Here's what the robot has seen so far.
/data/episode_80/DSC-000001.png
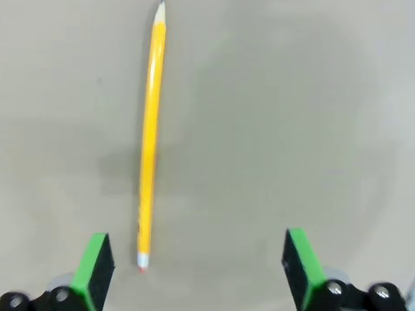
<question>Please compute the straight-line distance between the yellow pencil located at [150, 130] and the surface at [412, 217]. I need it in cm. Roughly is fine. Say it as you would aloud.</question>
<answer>Twenty-four centimetres</answer>
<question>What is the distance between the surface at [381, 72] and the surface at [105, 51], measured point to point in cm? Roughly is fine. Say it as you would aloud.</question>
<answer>Seventeen centimetres</answer>
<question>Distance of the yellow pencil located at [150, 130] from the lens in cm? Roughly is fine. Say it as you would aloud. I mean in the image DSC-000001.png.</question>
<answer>Eighteen centimetres</answer>
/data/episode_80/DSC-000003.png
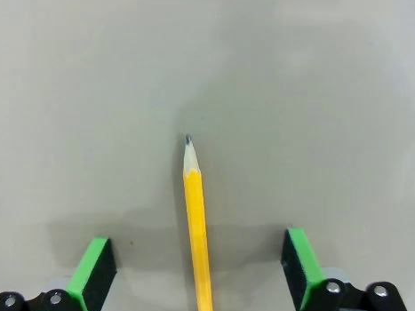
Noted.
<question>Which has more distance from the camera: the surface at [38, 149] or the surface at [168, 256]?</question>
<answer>The surface at [168, 256]</answer>
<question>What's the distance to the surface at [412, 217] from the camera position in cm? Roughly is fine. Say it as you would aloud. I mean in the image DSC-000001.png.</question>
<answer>Twenty-five centimetres</answer>
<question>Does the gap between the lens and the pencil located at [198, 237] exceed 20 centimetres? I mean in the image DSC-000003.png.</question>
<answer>No</answer>
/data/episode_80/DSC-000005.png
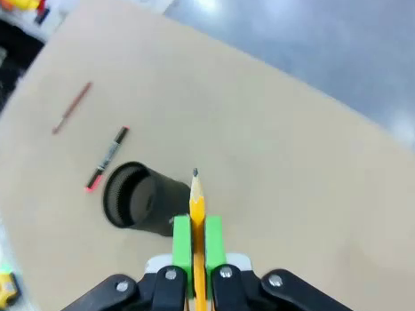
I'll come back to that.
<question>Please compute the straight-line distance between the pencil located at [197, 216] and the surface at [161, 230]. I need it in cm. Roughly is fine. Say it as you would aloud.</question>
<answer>Twenty-eight centimetres</answer>
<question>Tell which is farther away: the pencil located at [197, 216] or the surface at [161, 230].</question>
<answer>The surface at [161, 230]</answer>
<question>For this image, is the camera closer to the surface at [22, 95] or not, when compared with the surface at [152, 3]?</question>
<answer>Yes</answer>
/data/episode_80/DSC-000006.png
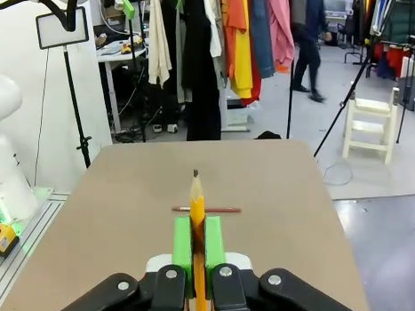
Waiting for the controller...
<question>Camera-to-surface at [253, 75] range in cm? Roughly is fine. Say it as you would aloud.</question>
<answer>One hundred seventy-seven centimetres</answer>
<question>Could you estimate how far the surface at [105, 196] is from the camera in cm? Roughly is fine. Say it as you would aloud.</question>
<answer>Seventy-one centimetres</answer>
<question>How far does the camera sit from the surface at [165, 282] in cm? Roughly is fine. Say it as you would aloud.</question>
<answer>Ten centimetres</answer>
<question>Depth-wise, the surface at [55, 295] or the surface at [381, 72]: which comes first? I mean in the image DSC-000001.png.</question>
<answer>The surface at [55, 295]</answer>
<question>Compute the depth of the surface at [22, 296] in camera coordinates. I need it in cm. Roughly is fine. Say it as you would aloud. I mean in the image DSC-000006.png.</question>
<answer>Forty-six centimetres</answer>
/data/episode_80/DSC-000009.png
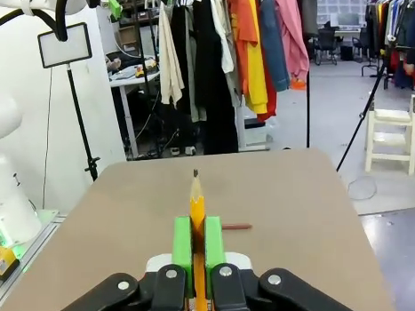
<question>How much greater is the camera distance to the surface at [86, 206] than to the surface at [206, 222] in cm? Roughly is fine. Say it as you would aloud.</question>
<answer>Fifty-six centimetres</answer>
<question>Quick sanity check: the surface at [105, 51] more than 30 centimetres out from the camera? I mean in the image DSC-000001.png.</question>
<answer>No</answer>
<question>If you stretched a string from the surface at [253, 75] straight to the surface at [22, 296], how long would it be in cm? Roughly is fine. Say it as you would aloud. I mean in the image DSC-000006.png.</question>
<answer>One hundred fifty-nine centimetres</answer>
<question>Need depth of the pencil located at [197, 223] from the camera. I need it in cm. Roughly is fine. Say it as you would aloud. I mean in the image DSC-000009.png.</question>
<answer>Fourteen centimetres</answer>
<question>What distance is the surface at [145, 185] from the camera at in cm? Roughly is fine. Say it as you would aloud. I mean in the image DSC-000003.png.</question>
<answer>Thirteen centimetres</answer>
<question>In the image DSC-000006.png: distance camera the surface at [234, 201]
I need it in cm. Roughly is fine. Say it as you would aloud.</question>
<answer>Sixty-seven centimetres</answer>
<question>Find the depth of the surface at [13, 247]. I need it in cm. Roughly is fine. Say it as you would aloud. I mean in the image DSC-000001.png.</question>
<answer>Twenty-one centimetres</answer>
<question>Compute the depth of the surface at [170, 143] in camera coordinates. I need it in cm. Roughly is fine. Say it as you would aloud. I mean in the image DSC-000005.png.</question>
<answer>Forty-nine centimetres</answer>
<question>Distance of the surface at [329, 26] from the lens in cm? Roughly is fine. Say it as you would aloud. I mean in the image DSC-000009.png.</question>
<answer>Five hundred ten centimetres</answer>
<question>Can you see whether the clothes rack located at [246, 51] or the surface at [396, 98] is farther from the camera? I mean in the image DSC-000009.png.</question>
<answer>The surface at [396, 98]</answer>
